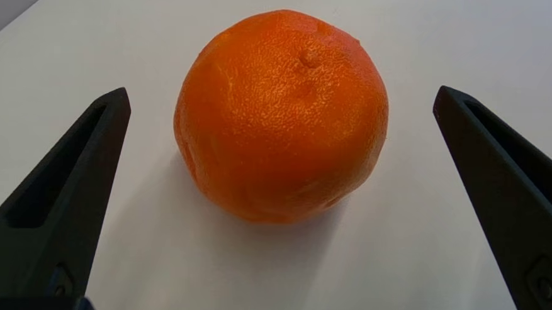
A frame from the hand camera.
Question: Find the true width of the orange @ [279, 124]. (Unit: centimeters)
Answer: 7.2

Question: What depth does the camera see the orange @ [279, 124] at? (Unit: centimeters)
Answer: 11.6

